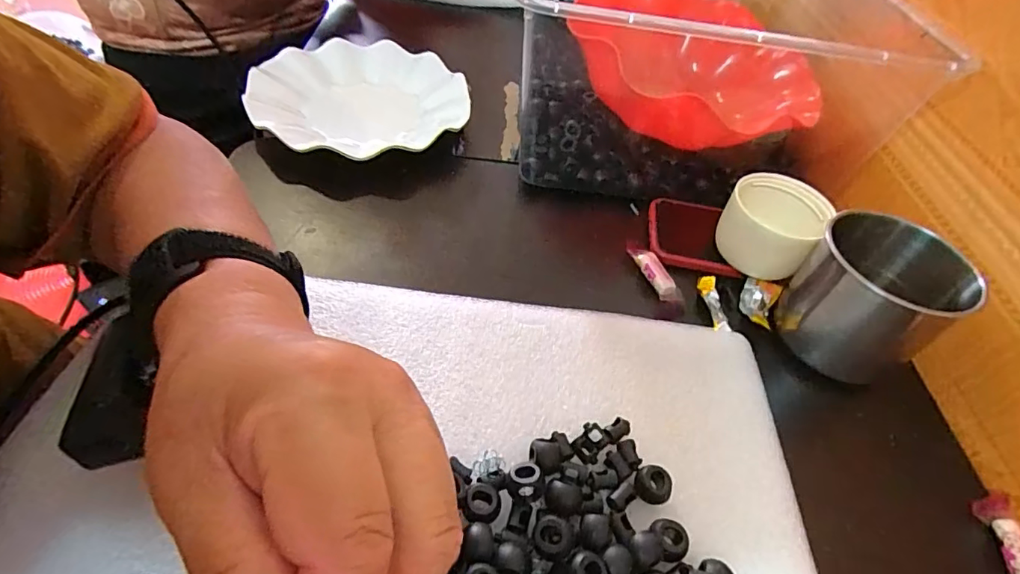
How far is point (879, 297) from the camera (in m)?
0.279
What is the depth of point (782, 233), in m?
0.338
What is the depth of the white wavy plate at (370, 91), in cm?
44.7
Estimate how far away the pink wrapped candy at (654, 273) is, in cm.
36.0
